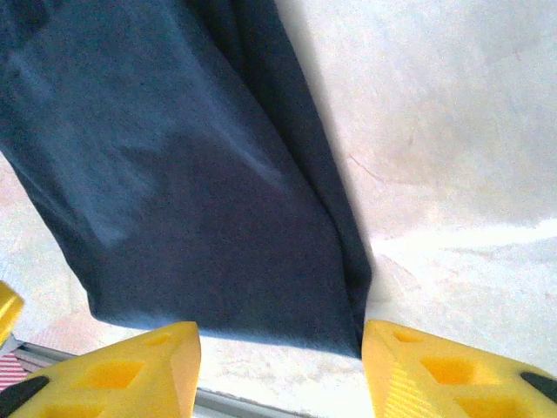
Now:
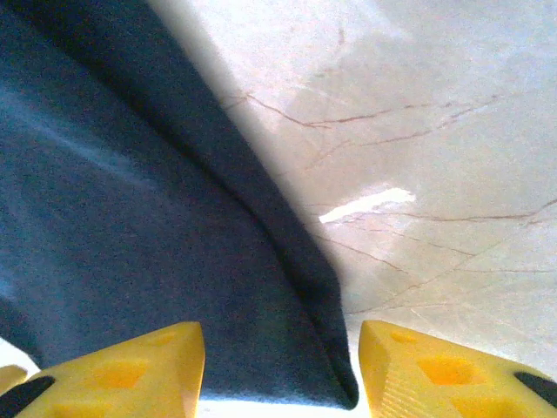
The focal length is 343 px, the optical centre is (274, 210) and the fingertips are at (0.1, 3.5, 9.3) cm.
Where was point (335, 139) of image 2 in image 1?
[393, 191]
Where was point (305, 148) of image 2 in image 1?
[374, 192]
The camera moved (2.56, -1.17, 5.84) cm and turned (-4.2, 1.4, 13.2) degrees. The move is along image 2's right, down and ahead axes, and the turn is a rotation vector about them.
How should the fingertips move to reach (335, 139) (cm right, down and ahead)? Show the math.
In image 1: (393, 191)
Lens distortion: small
Corrected for the turn = (393, 191) rotated by (4.2, -1.4, -13.2) degrees = (374, 140)
Shift in x = 374 - 335 = 39 px
Pixels from centre = 374 - 274 = 100 px
Depth = (focal length * move right - pixels from centre * move ahead) / shift = (343 * 2.56 - 100 * 5.84) / 39 = (878.08 - 584) / 39 = 294.08 / 39 = 7.5 cm
Right of the camera = (x - centre x) * depth / focal length = (335 - 274) * 7.5 / 343 = 1.3 cm
Down from the camera = (y - centre y) * depth / focal length = (139 - 210) * 7.5 / 343 = -1.6 cm
From the fingertips = (right, down, depth) - fingertips = (1.3, -1.6, 7.5) - (0.1, 3.5, 9.3) = (1.2, -5.1, -1.8) cm
Is that point where the fingertips would close? no
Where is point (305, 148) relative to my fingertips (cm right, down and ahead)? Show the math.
In image 1: (374, 192)
Lens distortion: small
Corrected for the turn = (374, 192) rotated by (4.2, -1.4, -13.2) degrees = (356, 146)
Shift in x = 356 - 305 = 51 px
Pixels from centre = 356 - 274 = 82 px
Depth = (focal length * move right - pixels from centre * move ahead) / shift = (343 * 2.56 - 82 * 5.84) / 51 = (878.08 - 478.88) / 51 = 399.2 / 51 = 7.8 cm
Right of the camera = (x - centre x) * depth / focal length = (305 - 274) * 7.8 / 343 = 0.7 cm
Down from the camera = (y - centre y) * depth / focal length = (148 - 210) * 7.8 / 343 = -1.4 cm
From the fingertips = (right, down, depth) - fingertips = (0.7, -1.4, 7.8) - (0.1, 3.5, 9.3) = (0.6, -4.9, -1.5) cm
Is that point where the fingertips would close? no
